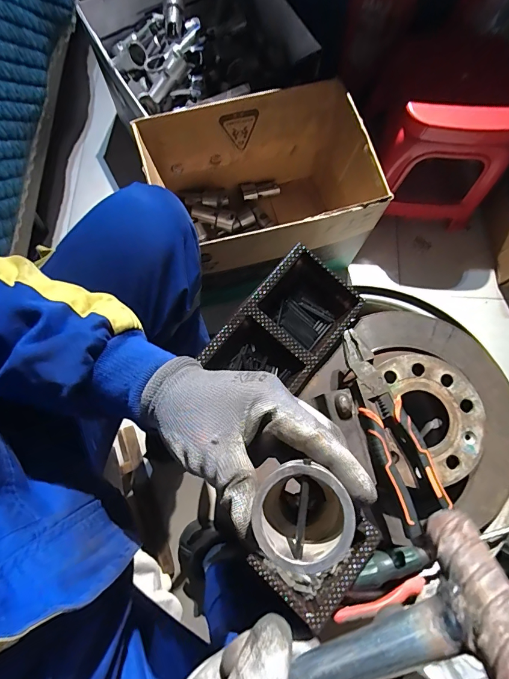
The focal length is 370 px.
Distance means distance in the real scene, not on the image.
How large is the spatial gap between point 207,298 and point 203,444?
60.7 cm

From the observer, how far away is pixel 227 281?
76.5 centimetres

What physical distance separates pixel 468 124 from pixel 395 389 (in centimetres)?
49.8

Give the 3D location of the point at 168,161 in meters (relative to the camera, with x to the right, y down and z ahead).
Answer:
(-0.162, -0.334, 0.698)

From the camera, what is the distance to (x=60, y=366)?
9.70 inches

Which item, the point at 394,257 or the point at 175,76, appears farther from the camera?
the point at 394,257

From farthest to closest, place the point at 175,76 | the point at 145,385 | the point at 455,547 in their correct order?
1. the point at 175,76
2. the point at 145,385
3. the point at 455,547

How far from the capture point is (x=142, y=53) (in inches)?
27.82

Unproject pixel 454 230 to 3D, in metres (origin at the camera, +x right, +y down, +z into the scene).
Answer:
(0.460, -0.250, 0.857)

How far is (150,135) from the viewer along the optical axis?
0.64 metres

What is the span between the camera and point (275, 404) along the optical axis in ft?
0.71

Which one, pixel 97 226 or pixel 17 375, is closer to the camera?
pixel 17 375

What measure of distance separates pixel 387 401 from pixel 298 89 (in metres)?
0.54

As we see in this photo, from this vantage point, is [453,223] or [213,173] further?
[453,223]

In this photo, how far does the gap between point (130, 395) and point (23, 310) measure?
9.2cm

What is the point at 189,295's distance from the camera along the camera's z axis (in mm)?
434

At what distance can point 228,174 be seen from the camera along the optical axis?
777 mm

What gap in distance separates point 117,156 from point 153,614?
35.04 inches

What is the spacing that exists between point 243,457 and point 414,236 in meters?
0.80

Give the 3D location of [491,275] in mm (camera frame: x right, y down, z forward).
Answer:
(533, -144, 839)

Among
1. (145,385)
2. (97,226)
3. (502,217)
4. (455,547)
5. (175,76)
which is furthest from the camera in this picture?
(502,217)

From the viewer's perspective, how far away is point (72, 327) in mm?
255

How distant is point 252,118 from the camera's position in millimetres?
654
